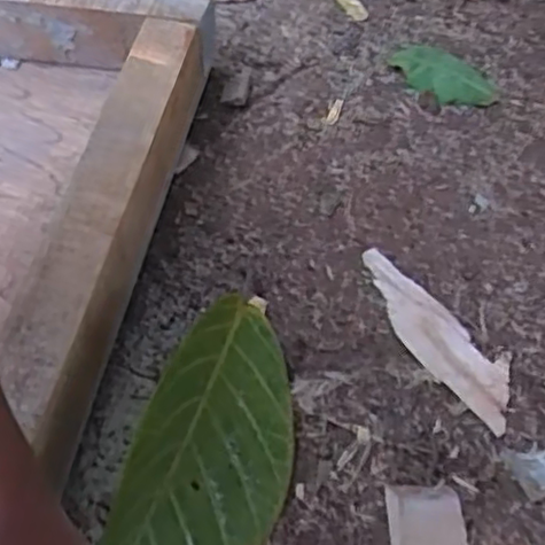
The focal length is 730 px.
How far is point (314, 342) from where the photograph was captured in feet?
1.497

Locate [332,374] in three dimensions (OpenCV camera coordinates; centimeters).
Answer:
(3.6, 6.1, 44.5)

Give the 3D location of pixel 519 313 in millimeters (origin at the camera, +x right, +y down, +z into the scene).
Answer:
(156, 26, 463)

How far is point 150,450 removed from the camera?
0.371 metres

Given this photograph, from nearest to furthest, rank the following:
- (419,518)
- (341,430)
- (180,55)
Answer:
(419,518) → (341,430) → (180,55)

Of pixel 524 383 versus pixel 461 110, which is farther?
pixel 461 110

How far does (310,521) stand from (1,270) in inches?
9.37

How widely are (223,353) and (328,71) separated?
254 mm

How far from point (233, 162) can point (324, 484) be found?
231 mm

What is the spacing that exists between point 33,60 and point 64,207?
199 mm

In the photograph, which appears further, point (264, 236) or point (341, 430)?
point (264, 236)

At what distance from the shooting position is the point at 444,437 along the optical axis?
0.428 m

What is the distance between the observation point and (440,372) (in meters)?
0.443

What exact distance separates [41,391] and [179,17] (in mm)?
273

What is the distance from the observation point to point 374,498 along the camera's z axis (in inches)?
16.29

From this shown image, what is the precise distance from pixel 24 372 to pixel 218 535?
0.441 feet

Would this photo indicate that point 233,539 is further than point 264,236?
No

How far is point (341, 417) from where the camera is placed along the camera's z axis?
434mm

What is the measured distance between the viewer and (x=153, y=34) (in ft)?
1.601

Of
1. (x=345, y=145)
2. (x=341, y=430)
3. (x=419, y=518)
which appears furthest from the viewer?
(x=345, y=145)

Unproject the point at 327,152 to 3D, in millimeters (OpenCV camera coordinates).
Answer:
(40, -88, 526)

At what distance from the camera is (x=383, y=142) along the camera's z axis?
1.732 ft

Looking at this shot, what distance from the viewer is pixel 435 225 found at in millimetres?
496
